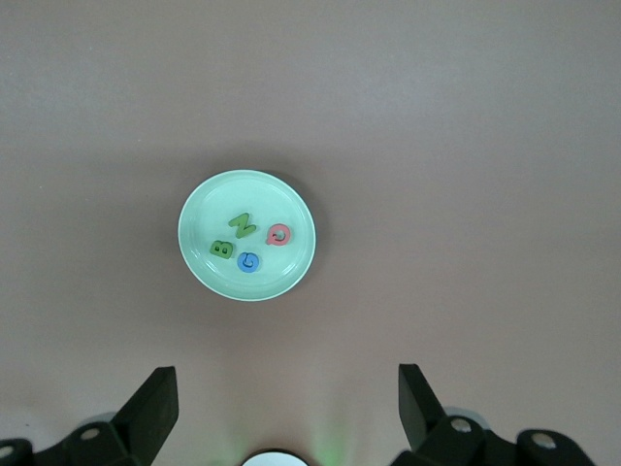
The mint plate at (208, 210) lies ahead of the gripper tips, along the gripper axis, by 39.8 centimetres.
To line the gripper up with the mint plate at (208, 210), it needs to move 13.9 centimetres left.
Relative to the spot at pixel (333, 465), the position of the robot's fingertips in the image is higher.
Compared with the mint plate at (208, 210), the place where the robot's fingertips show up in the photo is lower.
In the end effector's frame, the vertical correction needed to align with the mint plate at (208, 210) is 5.0 centimetres up.
